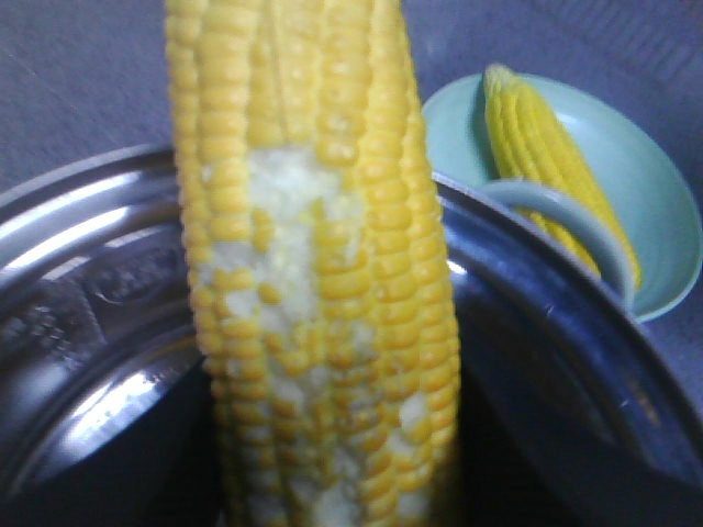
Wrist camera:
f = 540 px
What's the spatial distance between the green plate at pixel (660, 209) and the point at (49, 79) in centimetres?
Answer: Roughly 41.0 centimeters in a straight line.
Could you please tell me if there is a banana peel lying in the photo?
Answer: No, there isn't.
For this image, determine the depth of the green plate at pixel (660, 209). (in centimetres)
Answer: I'd say 36.0 centimeters.
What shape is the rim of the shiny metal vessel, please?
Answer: Round.
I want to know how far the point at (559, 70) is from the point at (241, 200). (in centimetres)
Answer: About 45.3 centimeters, straight-line.
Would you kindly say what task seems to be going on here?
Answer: Possibly moving corn between dishes.
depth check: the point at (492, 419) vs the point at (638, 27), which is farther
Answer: The more distant is the point at (638, 27).
